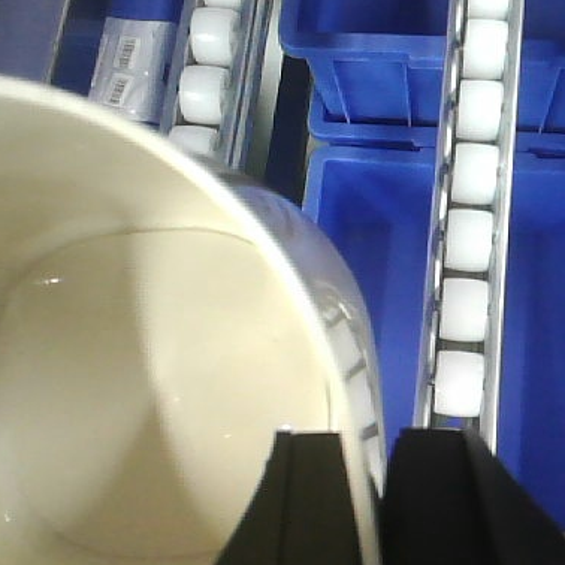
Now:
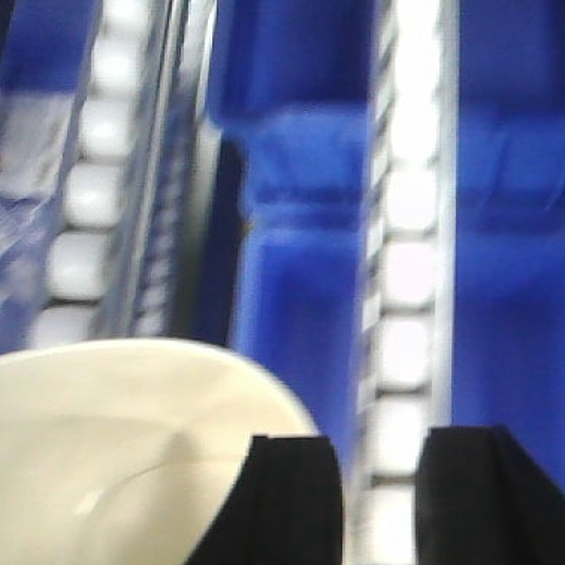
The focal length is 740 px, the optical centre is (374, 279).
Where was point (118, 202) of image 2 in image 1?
[221, 102]
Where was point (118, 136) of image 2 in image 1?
[222, 43]
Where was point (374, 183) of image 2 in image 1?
[443, 98]
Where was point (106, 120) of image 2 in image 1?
[213, 27]
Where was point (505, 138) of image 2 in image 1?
[560, 77]
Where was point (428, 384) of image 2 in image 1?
[485, 275]
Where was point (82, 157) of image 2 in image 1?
[193, 58]
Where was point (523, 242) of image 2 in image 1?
out of view
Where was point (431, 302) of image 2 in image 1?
[492, 205]
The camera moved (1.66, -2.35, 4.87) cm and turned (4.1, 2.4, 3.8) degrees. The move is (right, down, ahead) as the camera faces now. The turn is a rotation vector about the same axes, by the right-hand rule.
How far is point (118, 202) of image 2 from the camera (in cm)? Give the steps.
In image 1: (221, 102)
Lens distortion: small
Corrected for the turn = (221, 102) rotated by (-4.1, -2.4, -3.8) degrees = (181, 167)
Disparity in x = 181 - 118 = 63 px
Pixels from centre = 181 - 374 = -193 px
Depth = (focal length * move right - pixels from centre * move ahead) / disparity = (740 * 1.66 - (-193) * 4.87) / 63 = (1228.4 - (-939.91)) / 63 = 2168.31 / 63 = 34.4 cm
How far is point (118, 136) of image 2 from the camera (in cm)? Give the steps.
In image 1: (222, 43)
Lens distortion: small
Corrected for the turn = (222, 43) rotated by (-4.1, -2.4, -3.8) degrees = (179, 110)
Disparity in x = 179 - 118 = 61 px
Pixels from centre = 179 - 374 = -195 px
Depth = (focal length * move right - pixels from centre * move ahead) / disparity = (740 * 1.66 - (-195) * 4.87) / 61 = (1228.4 - (-949.65)) / 61 = 2178.05 / 61 = 35.7 cm
